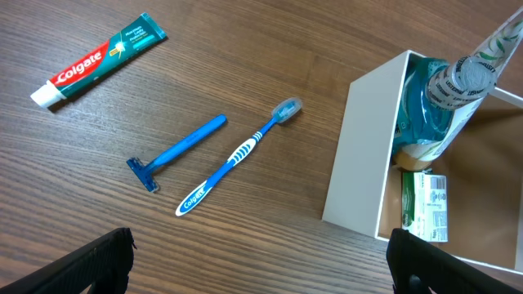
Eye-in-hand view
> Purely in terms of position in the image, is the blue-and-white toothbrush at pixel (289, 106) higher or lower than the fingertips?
The blue-and-white toothbrush at pixel (289, 106) is higher in the image.
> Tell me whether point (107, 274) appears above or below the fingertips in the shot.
Point (107, 274) appears below the fingertips in the shot.
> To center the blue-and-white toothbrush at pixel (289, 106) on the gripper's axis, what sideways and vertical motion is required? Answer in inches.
Go 1.3in to the right and 0.8in down.
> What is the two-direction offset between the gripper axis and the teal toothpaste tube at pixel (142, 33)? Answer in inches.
Shift 5.1in to the left and 2.3in up.
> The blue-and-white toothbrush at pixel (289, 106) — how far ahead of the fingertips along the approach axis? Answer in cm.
22.8cm from the fingertips.
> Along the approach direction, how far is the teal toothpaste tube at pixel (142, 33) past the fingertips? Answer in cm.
24.1cm.
